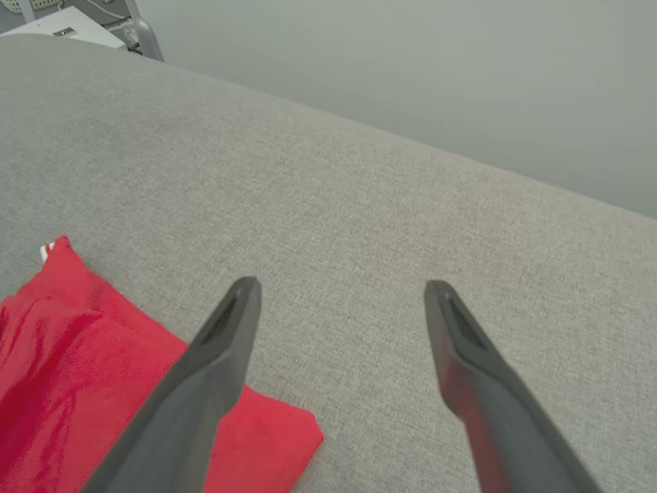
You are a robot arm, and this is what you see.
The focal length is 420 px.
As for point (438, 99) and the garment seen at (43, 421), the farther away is point (438, 99).
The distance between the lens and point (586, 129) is 0.489 m.
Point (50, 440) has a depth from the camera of 0.218 m.
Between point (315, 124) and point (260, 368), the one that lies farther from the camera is point (315, 124).
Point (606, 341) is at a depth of 0.283 m.
